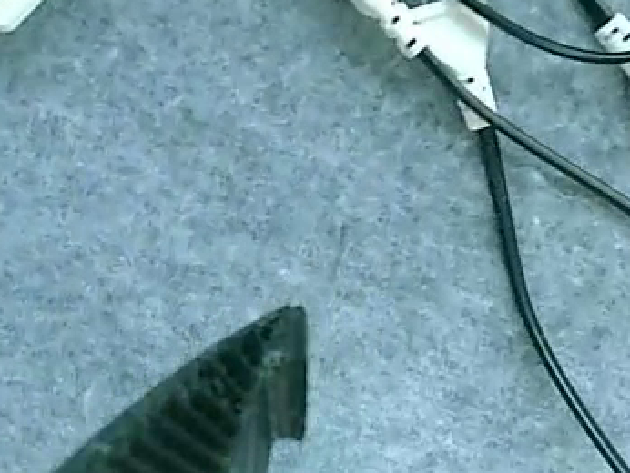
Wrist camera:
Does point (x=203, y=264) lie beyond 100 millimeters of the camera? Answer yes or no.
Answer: Yes.
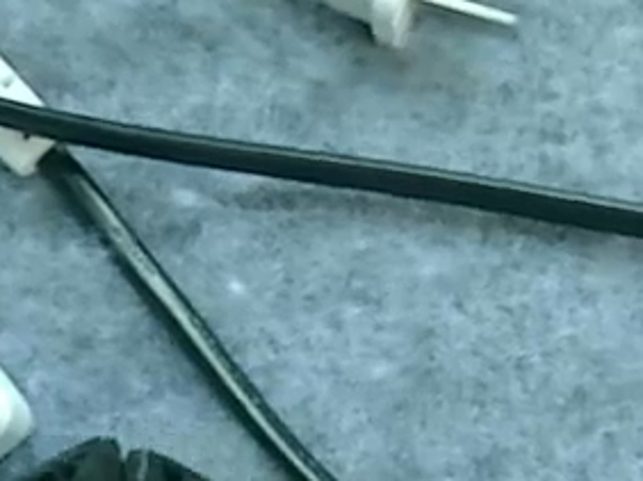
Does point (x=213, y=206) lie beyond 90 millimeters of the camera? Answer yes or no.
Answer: Yes.
